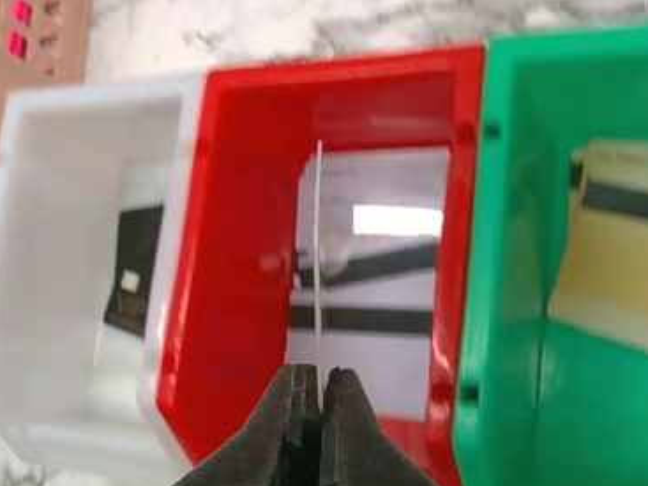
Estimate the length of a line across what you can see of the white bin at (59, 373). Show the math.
Physical size ≈ 18.0 cm
Edge pixels: (71, 467), (86, 88)
Size in the image = √((86 − 71)² + (467 − 88)²) = 379 px
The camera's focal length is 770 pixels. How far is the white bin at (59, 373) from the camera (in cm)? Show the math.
Distance from the camera = focal length × physical size / size in the image = 770 × 18.0 / 379 = 36.6 cm
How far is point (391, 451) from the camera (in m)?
0.099
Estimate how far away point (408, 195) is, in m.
0.346
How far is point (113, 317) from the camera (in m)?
0.415
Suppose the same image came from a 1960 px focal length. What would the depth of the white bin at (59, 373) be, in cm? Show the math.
Distance from the camera = focal length × physical size / size in the image = 1960 × 18.0 / 379 = 93.1 cm
